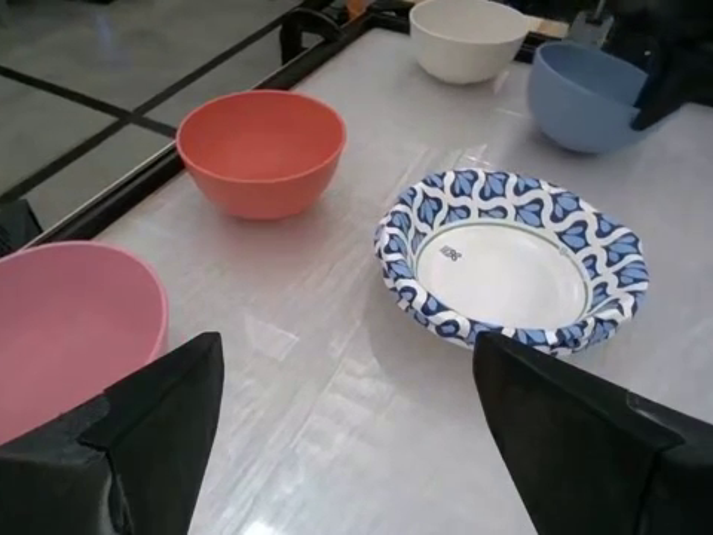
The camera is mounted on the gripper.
TCP aim correction toward the red bowl at [262, 140] (mm) = left by 55; up by 13
side offset from the jaws to the pink bowl at [48, 326] (mm) = left by 191
